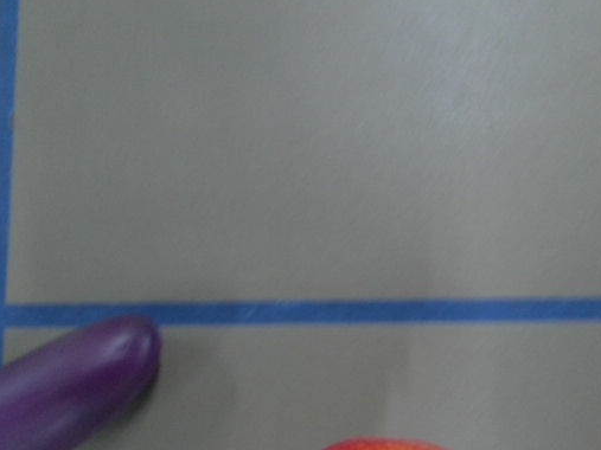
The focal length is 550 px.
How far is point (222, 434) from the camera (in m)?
0.222
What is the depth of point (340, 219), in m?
0.231
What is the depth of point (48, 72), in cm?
23.5
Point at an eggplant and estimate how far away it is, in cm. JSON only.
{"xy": [40, 405], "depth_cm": 18.9}
